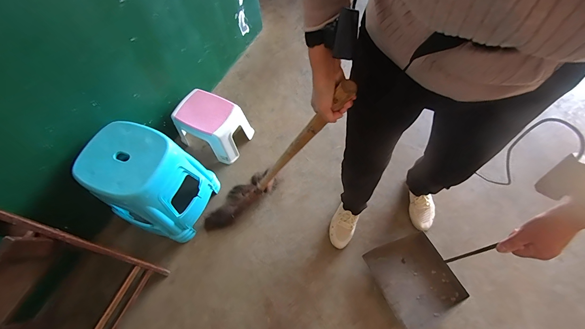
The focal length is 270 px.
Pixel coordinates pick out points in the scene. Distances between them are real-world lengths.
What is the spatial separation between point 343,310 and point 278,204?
1.591ft

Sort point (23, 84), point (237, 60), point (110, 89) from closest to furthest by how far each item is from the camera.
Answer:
1. point (23, 84)
2. point (110, 89)
3. point (237, 60)

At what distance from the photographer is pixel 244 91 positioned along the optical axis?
1.513 m

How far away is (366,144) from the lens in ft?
2.167

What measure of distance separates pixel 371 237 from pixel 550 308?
67.7 centimetres

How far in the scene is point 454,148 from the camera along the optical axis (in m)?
0.652

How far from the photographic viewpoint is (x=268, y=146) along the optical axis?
135.5 cm

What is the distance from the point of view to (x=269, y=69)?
1.582 meters

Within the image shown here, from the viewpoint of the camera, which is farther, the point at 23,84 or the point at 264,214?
the point at 264,214

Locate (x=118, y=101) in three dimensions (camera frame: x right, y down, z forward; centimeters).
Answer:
(-64.4, -23.3, 101.3)

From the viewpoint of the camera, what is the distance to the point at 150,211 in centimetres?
91.3

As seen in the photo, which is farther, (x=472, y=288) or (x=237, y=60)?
(x=237, y=60)

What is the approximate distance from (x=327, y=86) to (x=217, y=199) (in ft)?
2.905

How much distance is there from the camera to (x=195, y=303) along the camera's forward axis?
40.19 inches

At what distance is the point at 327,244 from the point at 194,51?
3.431 feet

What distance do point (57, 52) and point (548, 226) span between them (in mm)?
1216

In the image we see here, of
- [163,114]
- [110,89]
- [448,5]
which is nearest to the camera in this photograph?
[448,5]

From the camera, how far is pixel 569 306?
100.8cm

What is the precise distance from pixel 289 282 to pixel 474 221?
0.808 m

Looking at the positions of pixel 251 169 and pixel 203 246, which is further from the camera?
pixel 251 169

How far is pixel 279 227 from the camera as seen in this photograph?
116.3 centimetres

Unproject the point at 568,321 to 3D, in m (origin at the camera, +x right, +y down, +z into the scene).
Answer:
(0.994, 0.564, 0.986)

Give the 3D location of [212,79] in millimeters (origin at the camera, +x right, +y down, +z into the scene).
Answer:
(-427, -454, 1460)
